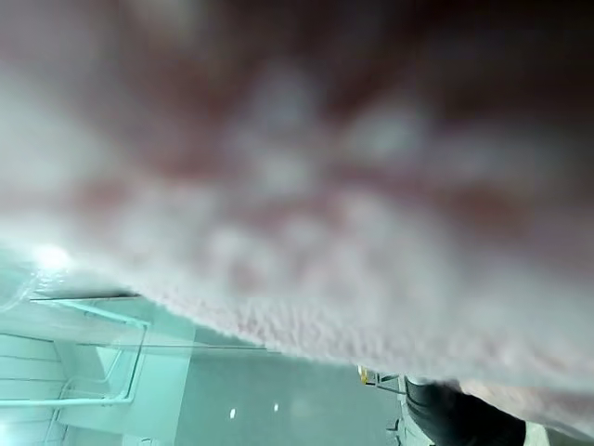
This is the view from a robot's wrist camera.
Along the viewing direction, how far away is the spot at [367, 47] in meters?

0.071

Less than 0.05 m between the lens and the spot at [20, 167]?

No.

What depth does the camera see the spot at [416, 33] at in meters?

0.066

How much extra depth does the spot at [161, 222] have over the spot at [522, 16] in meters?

0.055

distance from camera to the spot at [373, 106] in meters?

0.117

